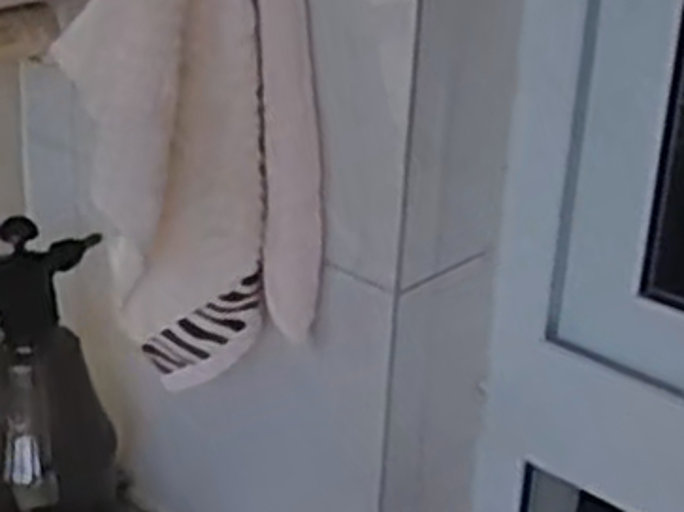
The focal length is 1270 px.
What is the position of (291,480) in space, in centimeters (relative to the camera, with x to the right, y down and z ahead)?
(-4.1, 17.3, 99.2)

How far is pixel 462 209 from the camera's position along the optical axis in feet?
2.90

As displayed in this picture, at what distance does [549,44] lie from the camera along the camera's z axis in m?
0.86

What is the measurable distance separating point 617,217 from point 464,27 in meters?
0.18

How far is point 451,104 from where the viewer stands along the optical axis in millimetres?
830

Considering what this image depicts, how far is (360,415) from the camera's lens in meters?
0.92

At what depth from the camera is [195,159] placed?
855 millimetres

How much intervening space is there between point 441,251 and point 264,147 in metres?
0.14

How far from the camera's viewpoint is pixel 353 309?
2.902 ft

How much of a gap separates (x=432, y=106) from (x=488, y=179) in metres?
0.11

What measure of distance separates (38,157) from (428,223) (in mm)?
421

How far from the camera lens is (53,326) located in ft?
3.24

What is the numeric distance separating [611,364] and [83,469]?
429 millimetres

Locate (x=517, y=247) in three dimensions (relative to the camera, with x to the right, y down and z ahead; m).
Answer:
(0.123, -0.007, 0.933)

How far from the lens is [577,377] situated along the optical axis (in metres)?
0.94

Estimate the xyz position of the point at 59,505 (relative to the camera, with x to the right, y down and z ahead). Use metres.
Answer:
(-0.234, 0.206, 1.035)

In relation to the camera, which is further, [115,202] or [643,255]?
[643,255]

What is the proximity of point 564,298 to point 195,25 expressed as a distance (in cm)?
32.8

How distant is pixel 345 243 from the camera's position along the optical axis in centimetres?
87.2
